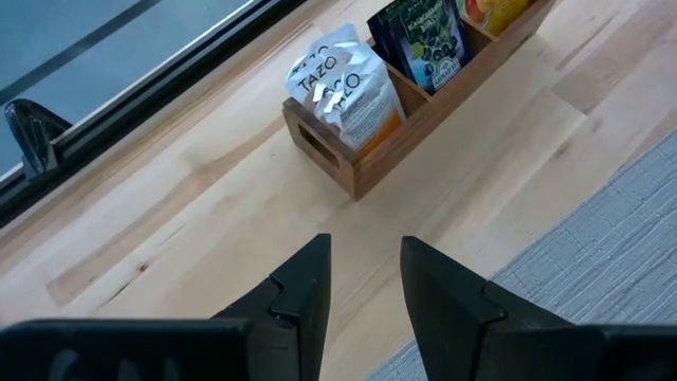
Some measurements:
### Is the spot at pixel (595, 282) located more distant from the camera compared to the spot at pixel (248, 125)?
no

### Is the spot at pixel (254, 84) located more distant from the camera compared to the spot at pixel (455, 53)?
yes

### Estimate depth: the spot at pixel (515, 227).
I'd say 26.5 centimeters.

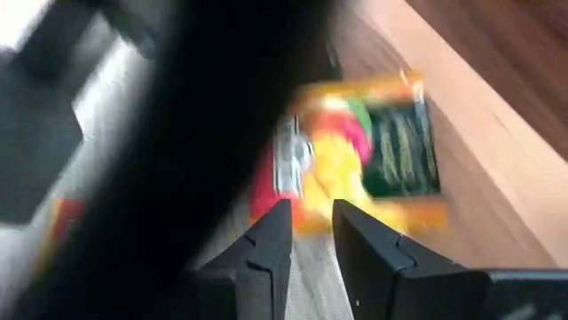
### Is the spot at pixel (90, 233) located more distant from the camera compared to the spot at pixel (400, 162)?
yes

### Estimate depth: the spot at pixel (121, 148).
I'd say 15.8 centimeters.

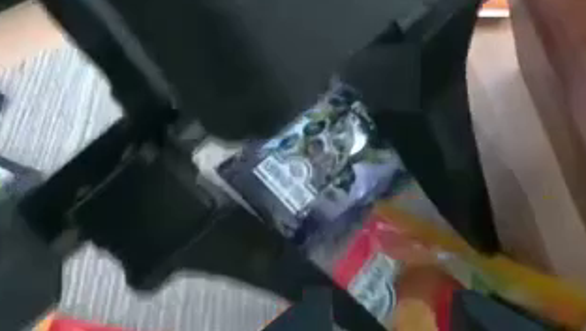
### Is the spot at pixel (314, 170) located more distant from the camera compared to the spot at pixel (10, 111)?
no

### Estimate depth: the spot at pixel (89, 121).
I'd say 32.4 centimeters.

